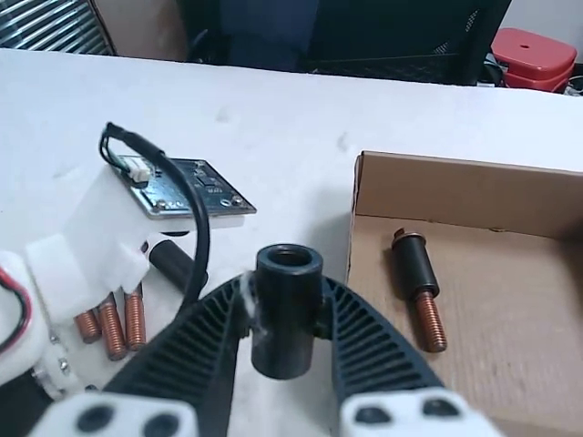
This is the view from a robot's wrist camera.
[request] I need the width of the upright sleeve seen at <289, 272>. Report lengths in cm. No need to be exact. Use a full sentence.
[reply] The upright sleeve seen at <289, 272> is approximately 2 cm in width.
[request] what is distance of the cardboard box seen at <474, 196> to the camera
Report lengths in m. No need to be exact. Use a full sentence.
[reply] Looking through the camera, the cardboard box seen at <474, 196> is about 0.30 m away.
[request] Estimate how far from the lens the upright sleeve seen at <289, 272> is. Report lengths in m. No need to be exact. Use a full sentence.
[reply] Seen from the camera, the upright sleeve seen at <289, 272> lies at a depth of 0.11 m.
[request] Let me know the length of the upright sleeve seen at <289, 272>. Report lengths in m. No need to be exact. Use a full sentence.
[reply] A ruler laid along the upright sleeve seen at <289, 272> would read about 0.04 m.
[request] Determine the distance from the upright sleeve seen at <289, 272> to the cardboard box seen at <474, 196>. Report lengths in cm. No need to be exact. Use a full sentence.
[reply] The straight-line distance between the upright sleeve seen at <289, 272> and the cardboard box seen at <474, 196> is 23 cm.
